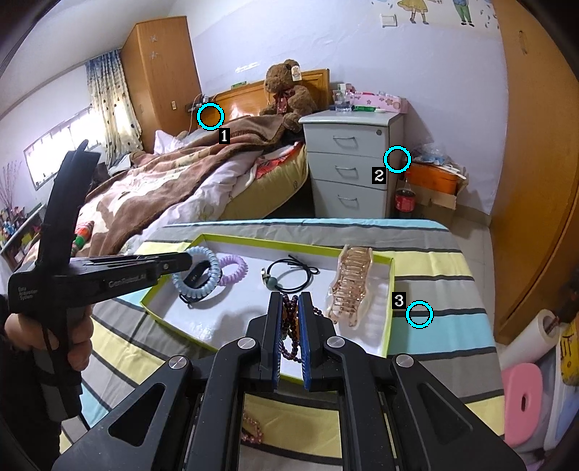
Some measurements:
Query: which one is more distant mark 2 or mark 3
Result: Mark 2
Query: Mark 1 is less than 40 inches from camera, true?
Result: No
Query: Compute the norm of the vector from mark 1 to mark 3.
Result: 85.9 inches
